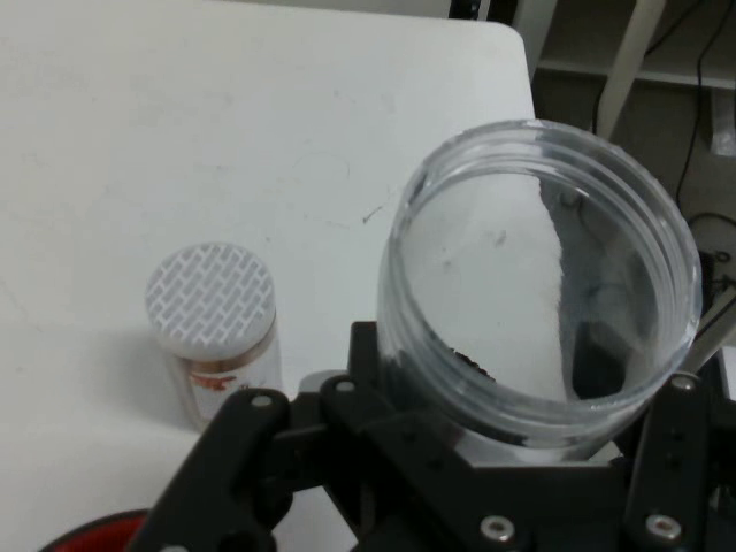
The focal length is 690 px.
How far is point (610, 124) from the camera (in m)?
1.180
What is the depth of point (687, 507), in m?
0.101
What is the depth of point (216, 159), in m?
0.567
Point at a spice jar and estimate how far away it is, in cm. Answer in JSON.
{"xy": [211, 305], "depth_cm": 35.0}
